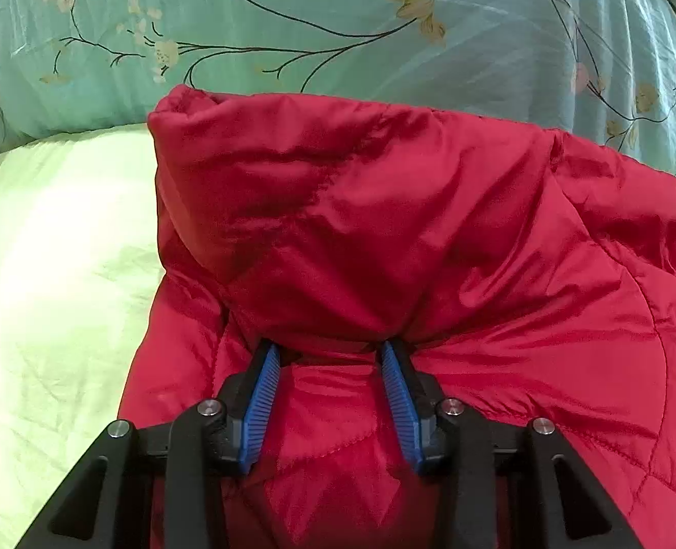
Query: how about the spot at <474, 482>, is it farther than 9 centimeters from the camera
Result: No
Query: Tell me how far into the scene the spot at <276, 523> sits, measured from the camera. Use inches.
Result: 3.2
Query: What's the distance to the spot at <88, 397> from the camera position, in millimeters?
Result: 123
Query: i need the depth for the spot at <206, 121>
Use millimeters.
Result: 78
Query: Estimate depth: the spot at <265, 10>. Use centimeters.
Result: 14.5
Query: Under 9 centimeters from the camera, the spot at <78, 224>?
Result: No
